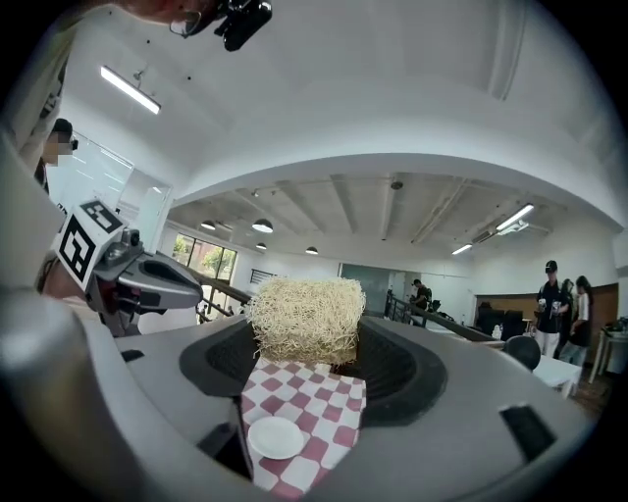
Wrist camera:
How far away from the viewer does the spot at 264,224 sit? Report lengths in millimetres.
3357 millimetres

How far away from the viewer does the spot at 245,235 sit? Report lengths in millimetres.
6574 millimetres

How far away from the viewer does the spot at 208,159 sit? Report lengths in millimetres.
2292 millimetres

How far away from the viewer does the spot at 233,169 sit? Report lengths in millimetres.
1645 millimetres

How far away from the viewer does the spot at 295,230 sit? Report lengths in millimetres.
7059 millimetres

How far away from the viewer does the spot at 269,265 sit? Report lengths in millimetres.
7726 millimetres

